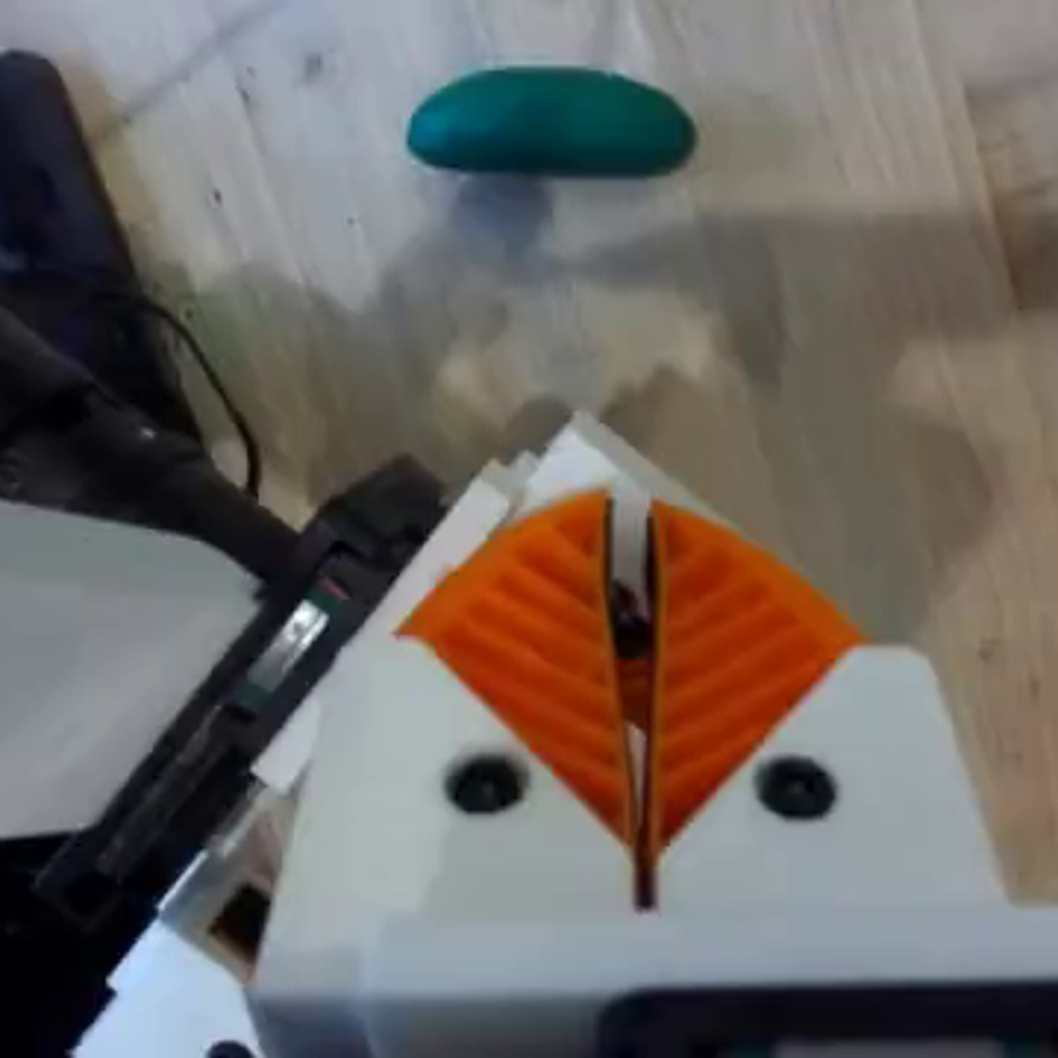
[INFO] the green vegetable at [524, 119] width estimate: 0.031 meters
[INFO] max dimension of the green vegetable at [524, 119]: 0.088 meters
